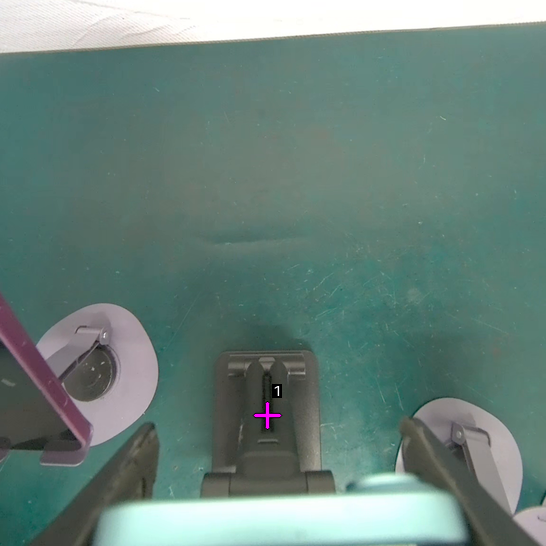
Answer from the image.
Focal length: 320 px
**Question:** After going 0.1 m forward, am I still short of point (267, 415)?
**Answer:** no

